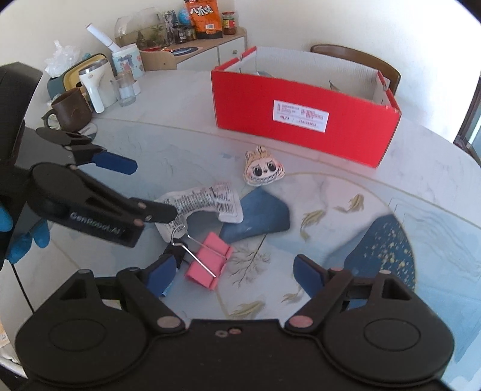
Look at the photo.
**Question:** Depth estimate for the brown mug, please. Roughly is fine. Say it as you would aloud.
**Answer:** Three hundred ninety-seven millimetres

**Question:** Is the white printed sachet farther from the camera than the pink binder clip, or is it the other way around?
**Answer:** The white printed sachet

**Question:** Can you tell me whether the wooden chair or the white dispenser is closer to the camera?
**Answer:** The white dispenser

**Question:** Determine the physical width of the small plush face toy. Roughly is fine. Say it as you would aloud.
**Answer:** Forty-four millimetres

